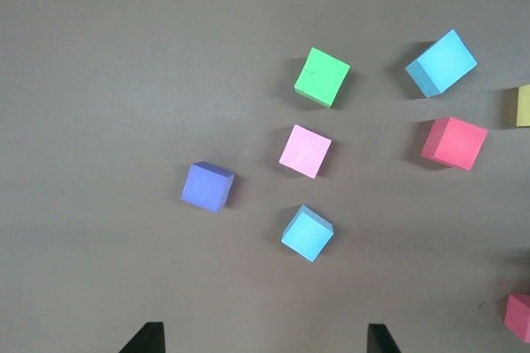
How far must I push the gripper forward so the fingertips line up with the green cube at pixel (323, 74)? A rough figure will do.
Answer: Approx. 0.35 metres.
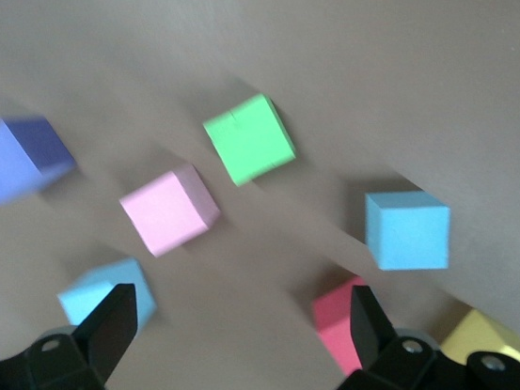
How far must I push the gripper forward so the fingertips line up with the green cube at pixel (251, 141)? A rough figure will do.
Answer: Approx. 0.17 metres.
